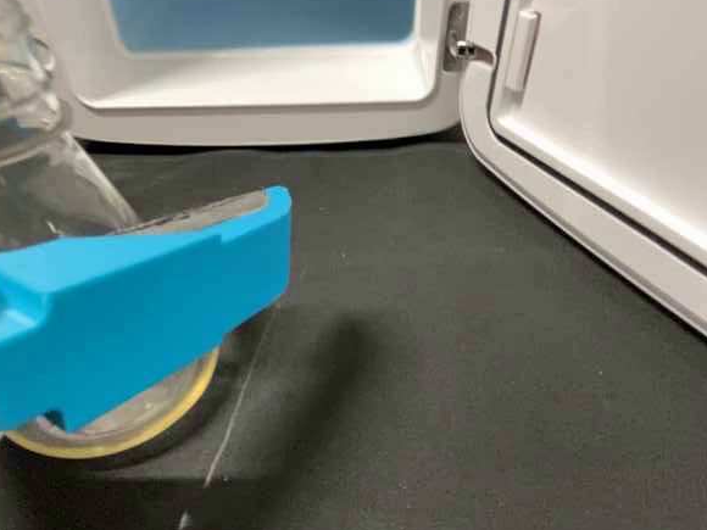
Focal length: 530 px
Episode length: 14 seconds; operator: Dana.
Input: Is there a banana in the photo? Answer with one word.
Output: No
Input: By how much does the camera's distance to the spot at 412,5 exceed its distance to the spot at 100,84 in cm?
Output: Around 5.3 cm, I think.
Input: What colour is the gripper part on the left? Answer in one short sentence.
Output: The gripper part is bright blue.
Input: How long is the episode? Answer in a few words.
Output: 14 seconds
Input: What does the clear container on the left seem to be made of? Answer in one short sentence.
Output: It seems to be made of clear glass or plastic.
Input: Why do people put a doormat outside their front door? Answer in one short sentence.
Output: People use it to wipe dirt off their shoes before going inside.
